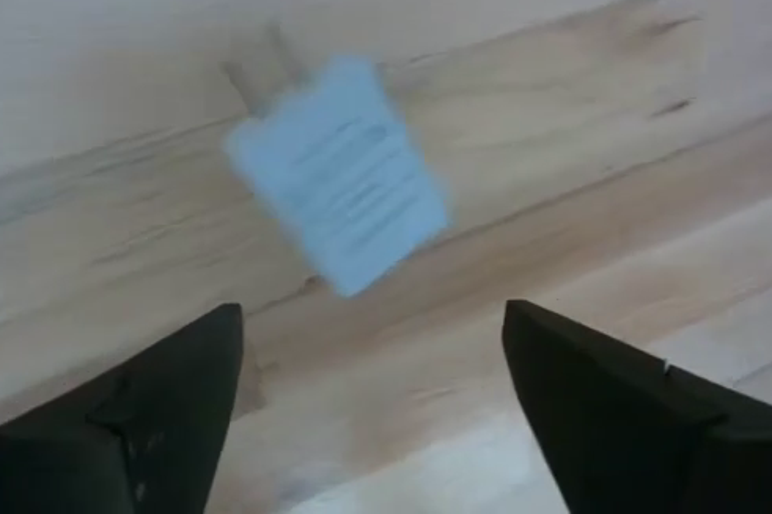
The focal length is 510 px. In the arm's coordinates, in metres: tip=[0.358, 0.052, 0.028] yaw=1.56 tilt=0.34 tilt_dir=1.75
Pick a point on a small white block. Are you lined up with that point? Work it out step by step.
Small white block: pixel (338, 173)
Spot straight below the gripper: (351, 295)
Offset right in the picture ≈ -0.004 m
Offset up in the picture ≈ 0.030 m
Picture right, in the arm's axes = (cos(yaw), sin(yaw)) = (cos(1.56), sin(1.56)) = (0.011, 1.000)
Picture up, in the arm's axes = (-sin(yaw), cos(yaw)) = (-1.000, 0.011)
Move = offset right × picture right + offset up × picture up = -0.004 × (0.011, 1.000) + 0.030 × (-1.000, 0.011) = (-0.030, -0.004) m
Goal = tip + move = (0.358, 0.052) + (-0.030, -0.004) = (0.328, 0.048) m
Distance to move = √((-0.030)² + (-0.004)²) = 0.030 m
Lined up (within 0.02 m)? 0.030 ≥ 0.02, so no
